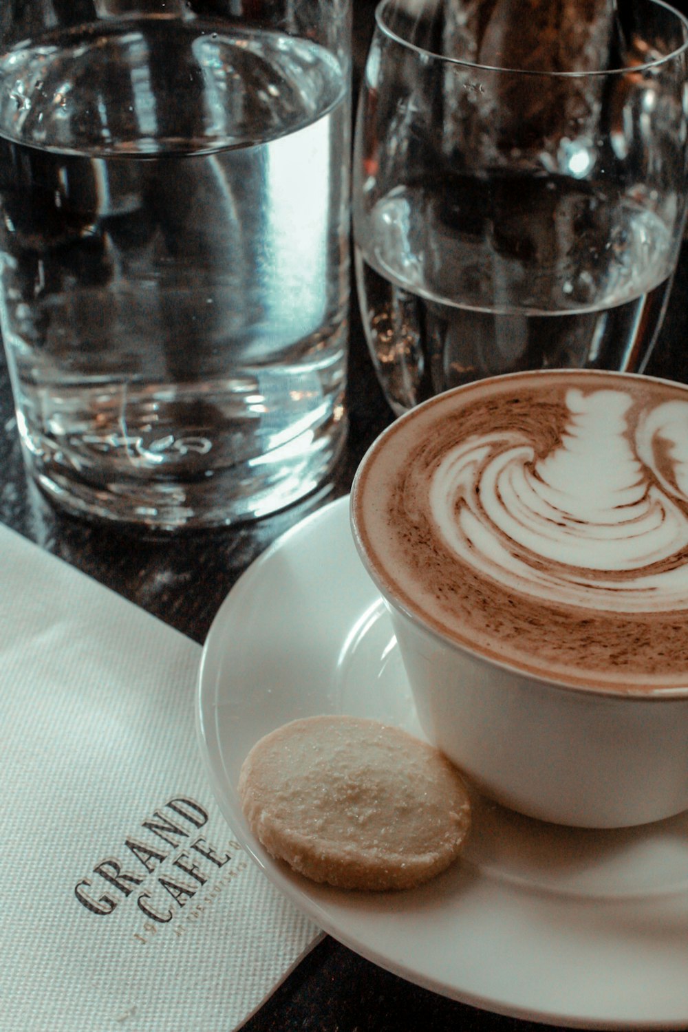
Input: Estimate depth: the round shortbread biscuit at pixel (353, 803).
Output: ~290 mm.
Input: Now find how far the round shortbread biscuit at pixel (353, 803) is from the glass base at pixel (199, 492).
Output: ~136 mm.
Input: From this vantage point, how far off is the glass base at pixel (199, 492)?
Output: ~406 mm.
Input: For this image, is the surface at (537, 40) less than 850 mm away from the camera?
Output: Yes.
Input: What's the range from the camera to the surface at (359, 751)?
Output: ~301 mm.
